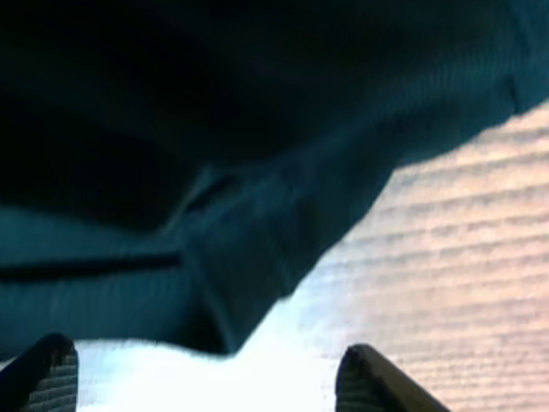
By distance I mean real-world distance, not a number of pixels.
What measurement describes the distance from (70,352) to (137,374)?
63 mm

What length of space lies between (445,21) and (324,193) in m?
0.04

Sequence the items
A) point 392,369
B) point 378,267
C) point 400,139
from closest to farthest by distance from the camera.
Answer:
point 392,369 < point 400,139 < point 378,267

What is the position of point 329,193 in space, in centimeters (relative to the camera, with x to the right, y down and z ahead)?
(1.1, -0.3, 11.8)

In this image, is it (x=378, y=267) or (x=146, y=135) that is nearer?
(x=146, y=135)

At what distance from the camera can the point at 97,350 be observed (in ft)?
0.46

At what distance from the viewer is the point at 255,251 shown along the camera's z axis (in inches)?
4.81

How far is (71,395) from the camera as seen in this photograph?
3.68 inches

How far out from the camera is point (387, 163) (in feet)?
0.38

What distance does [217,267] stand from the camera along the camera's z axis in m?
0.12

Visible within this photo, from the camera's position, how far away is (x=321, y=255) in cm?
12.8

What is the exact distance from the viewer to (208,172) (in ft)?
0.35

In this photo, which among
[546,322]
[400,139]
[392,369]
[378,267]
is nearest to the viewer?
[392,369]

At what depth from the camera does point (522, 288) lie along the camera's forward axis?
15.2cm

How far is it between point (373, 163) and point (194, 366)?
0.07m

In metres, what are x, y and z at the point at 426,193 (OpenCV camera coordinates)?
(0.032, -0.003, 0.126)

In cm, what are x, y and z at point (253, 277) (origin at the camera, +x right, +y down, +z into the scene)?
(-0.5, 1.6, 12.6)

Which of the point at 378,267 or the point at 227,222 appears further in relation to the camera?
the point at 378,267

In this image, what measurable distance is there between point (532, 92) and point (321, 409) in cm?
10.8

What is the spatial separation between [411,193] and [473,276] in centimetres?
3.5

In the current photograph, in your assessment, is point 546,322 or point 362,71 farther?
point 546,322

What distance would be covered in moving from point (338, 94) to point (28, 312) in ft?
0.27

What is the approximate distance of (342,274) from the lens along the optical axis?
0.14 metres
